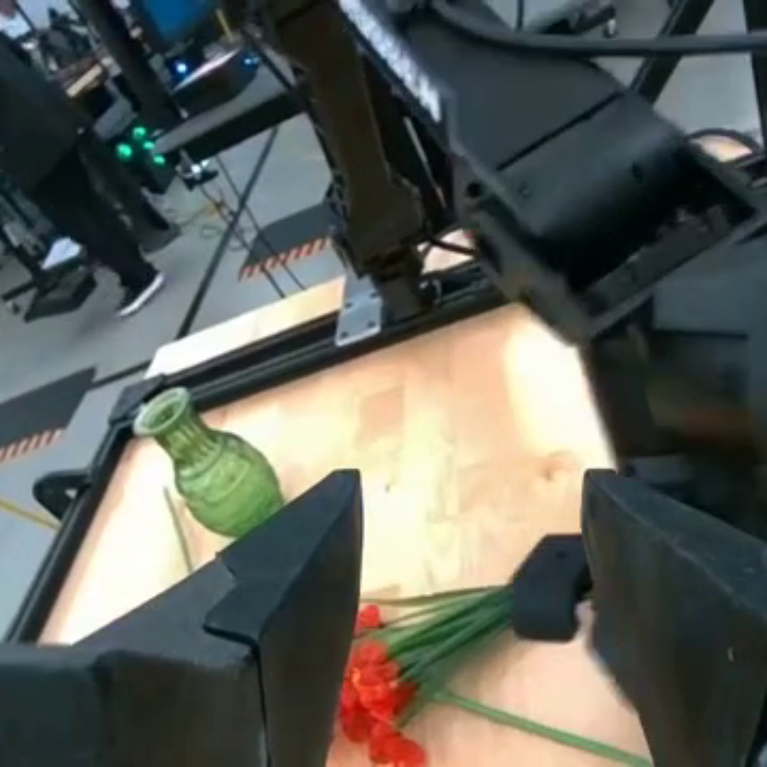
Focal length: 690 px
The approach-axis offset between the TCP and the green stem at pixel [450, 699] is 21.6cm.
